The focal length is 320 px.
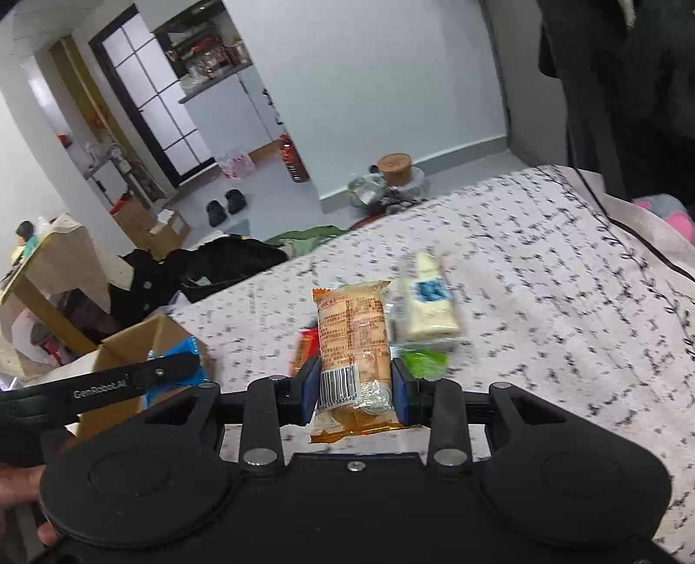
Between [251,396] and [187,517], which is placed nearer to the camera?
[187,517]

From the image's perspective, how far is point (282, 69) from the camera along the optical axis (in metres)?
1.029

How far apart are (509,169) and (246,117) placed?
190.1 centimetres

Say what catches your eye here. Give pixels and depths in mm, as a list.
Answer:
- orange biscuit pack (354,347): 139 mm

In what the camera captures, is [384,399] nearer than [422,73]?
Yes

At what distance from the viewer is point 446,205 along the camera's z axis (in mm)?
416

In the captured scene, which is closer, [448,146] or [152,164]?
[448,146]

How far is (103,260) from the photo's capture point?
840mm

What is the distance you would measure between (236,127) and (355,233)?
7.405 feet

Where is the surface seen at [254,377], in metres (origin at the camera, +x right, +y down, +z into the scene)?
(-0.118, 0.106, 0.354)

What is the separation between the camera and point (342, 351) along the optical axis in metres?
0.139

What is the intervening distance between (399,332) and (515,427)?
229mm

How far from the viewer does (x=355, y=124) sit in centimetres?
122.9

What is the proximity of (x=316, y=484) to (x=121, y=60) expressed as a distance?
3.505 meters

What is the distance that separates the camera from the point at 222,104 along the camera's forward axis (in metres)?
2.010

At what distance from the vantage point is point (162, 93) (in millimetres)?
2188

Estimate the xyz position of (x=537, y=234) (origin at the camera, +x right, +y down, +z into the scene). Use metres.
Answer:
(0.204, -0.059, 0.322)

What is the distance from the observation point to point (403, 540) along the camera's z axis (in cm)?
3.7
